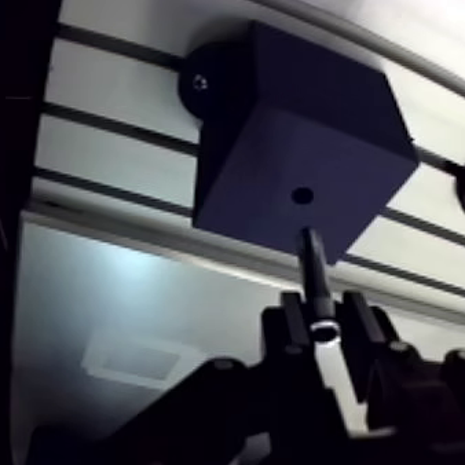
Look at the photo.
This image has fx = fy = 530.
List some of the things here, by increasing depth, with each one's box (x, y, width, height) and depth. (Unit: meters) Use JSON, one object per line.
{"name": "dark blue box", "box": [193, 23, 225, 241], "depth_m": 0.197}
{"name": "black plastic part", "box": [177, 41, 67, 79], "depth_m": 0.243}

